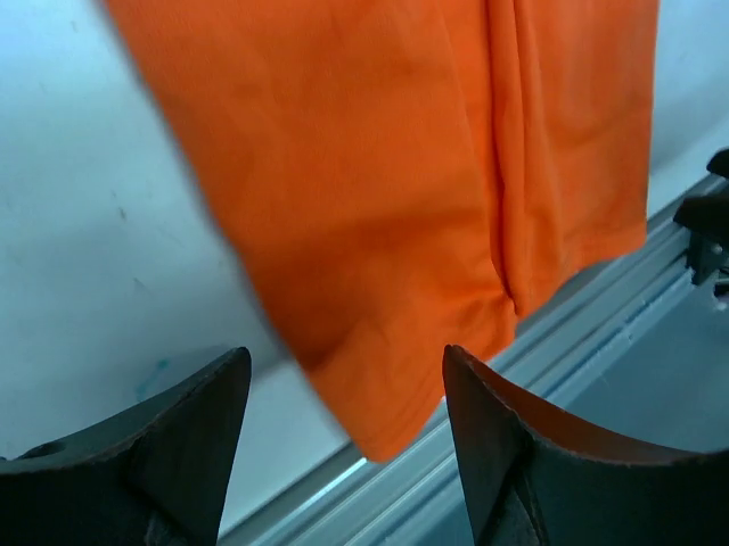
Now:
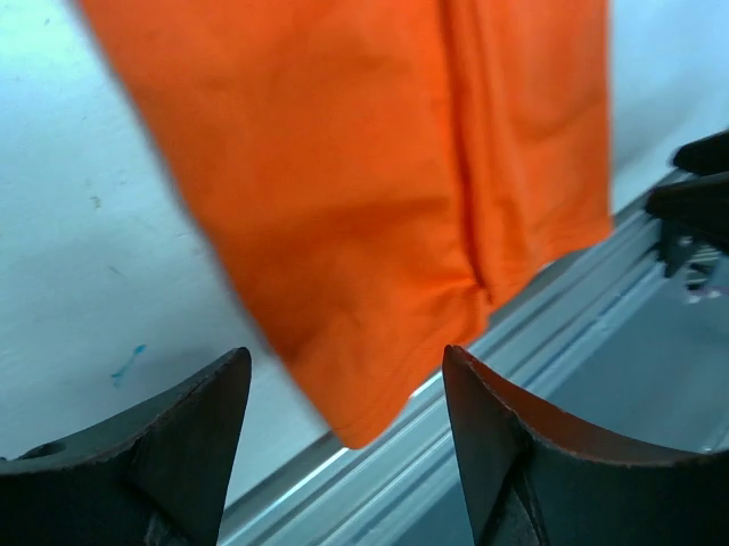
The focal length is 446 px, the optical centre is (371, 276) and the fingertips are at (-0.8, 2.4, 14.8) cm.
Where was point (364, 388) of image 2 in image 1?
[387, 399]
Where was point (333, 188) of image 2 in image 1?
[364, 198]
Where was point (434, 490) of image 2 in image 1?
[451, 498]
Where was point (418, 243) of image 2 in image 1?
[449, 253]
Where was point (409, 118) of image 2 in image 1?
[445, 125]
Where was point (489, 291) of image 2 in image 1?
[517, 302]
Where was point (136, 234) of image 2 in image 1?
[163, 248]
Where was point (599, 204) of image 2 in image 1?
[632, 212]
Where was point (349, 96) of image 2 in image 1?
[384, 102]
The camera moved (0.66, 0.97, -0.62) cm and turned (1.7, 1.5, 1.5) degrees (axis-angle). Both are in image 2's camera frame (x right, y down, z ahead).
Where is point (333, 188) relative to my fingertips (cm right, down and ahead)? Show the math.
Same point in image 1: (364, 198)
Lens distortion: small
With the camera's turn undone = (364, 198) rotated by (-1.7, -1.5, -1.5) degrees = (351, 212)
Disparity in y = 212 − 188 = 24 px
Pixels from centre = 212 − 276 = -64 px
Depth = (focal length × move down − pixels from centre × move ahead) ÷ disparity = (446 × 0.97 − (-64) × (-0.62)) ÷ 24 = (432.62 − 39.68) ÷ 24 = 392.94 ÷ 24 = 16.4 cm
Right of the camera = (x − centre x) × depth ÷ focal length = (333 − 371) × 16.4 ÷ 446 = -1.4 cm
Down from the camera = (y − centre y) × depth ÷ focal length = (188 − 276) × 16.4 ÷ 446 = -3.2 cm
Offset = (right, down, depth) − fingertips = (-1.4, -3.2, 16.4) − (-0.8, 2.4, 14.8) = (-0.6, -5.6, 1.6) cm
Is that point where the fingertips would close? no
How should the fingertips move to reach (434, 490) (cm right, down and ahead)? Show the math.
Same point in image 1: (451, 498)
Lens distortion: small
With the camera's turn undone = (451, 498) rotated by (-1.7, -1.5, -1.5) degrees = (446, 512)
Disparity in y = 512 − 490 = 22 px
Pixels from centre = 512 − 276 = 236 px
Depth = (focal length × move down − pixels from centre × move ahead) ÷ disparity = (446 × 0.97 − 236 × (-0.62)) ÷ 22 = (432.62 − (-146.32)) ÷ 22 = 578.94 ÷ 22 = 26.3 cm
Right of the camera ≈ 3.7 cm
Down from the camera ≈ 12.8 cm
Offset = (right, down, depth) − fingertips = (3.7, 12.8, 26.3) − (-0.8, 2.4, 14.8) = (4.5, 10.4, 11.5) cm
Is that point where the fingertips would close? no
